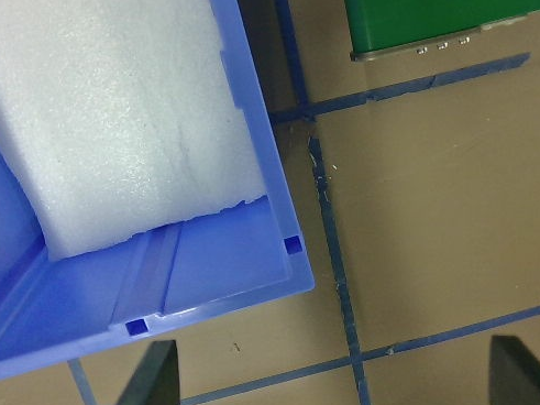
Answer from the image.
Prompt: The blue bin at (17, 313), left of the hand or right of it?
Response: left

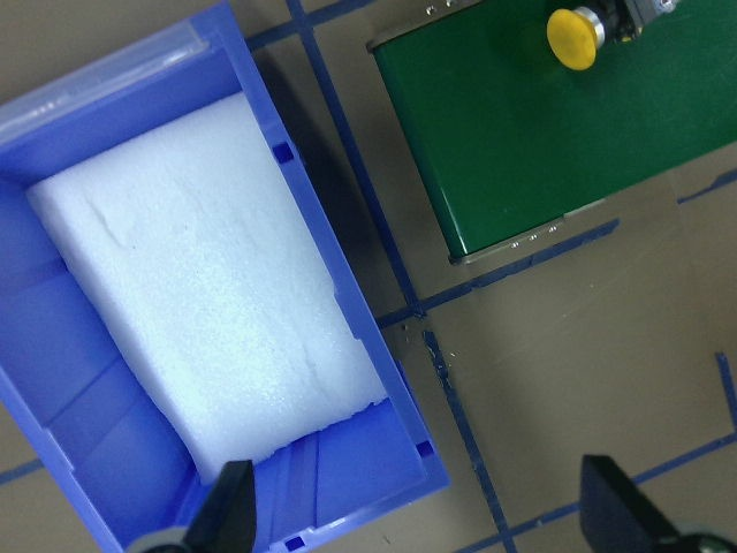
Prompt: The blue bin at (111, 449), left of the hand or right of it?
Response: left

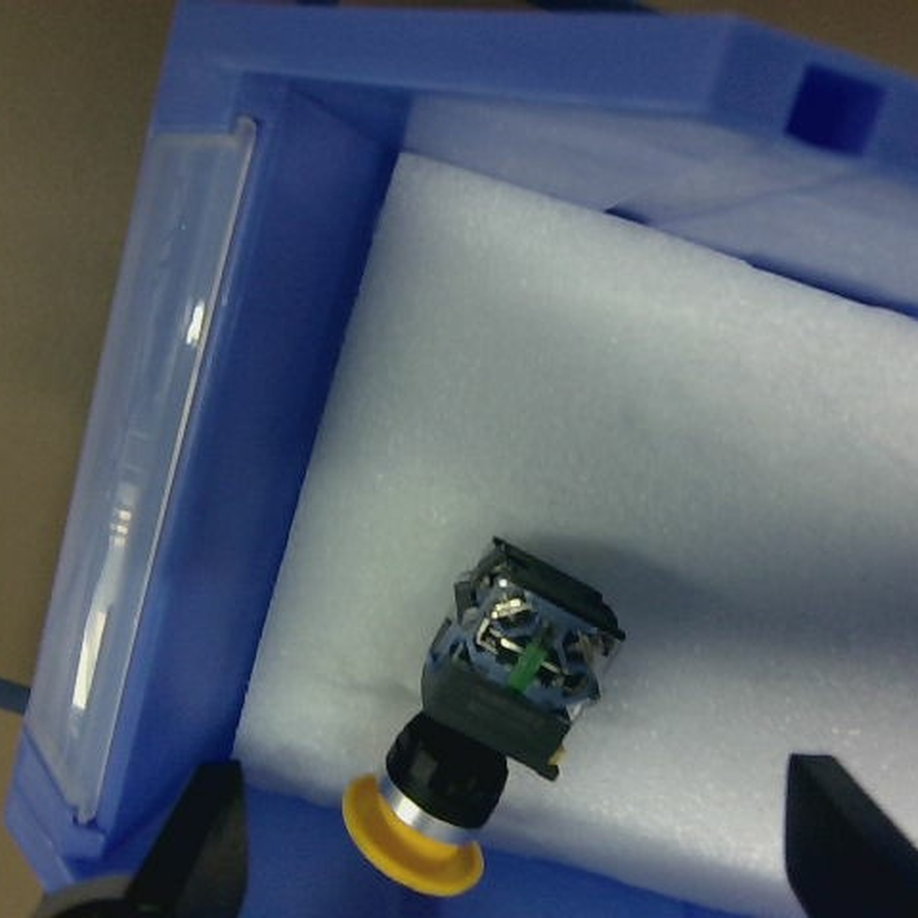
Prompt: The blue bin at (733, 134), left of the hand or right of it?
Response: right

